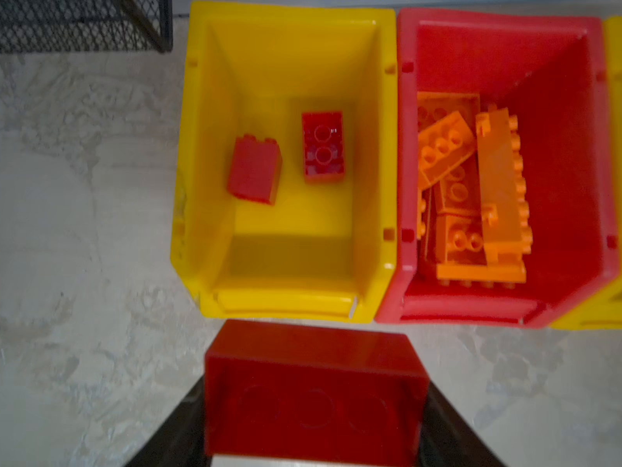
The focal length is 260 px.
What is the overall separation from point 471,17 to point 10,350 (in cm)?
39.9

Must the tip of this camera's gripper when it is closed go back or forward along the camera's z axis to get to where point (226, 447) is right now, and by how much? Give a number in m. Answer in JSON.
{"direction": "back", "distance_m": 0.028}

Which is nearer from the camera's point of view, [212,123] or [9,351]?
[212,123]

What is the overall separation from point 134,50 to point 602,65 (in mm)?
337

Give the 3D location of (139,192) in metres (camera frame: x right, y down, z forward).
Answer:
(-0.145, -0.032, 0.220)

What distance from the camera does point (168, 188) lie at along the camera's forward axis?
22.0cm

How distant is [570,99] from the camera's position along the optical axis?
0.158 m

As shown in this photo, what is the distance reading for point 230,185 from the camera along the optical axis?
0.608ft

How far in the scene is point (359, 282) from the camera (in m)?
0.186

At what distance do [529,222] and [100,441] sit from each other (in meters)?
0.361

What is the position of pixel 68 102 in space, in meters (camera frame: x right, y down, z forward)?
(-0.211, -0.106, 0.223)

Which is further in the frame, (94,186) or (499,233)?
(94,186)

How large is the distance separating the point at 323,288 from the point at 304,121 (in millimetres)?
118

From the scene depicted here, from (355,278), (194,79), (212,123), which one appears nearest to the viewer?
(194,79)

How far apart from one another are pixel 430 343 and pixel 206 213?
0.196m

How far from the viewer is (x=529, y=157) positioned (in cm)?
18.7

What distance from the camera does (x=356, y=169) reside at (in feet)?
0.670

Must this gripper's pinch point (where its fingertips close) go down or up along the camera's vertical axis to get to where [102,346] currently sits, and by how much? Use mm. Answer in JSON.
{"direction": "down", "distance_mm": 37}

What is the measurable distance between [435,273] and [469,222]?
0.045m

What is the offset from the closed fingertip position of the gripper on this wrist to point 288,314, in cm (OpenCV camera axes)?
(-1.5, 0.4, 8.5)

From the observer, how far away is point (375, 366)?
0.230 feet

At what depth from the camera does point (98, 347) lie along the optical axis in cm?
21.3

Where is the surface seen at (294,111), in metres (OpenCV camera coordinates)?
(-0.014, -0.097, 0.220)

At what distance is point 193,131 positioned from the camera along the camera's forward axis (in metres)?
0.142

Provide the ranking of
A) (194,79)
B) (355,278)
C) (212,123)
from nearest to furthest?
(194,79) < (212,123) < (355,278)

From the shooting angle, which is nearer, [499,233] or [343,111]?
[499,233]

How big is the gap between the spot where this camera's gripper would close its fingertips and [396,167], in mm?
106
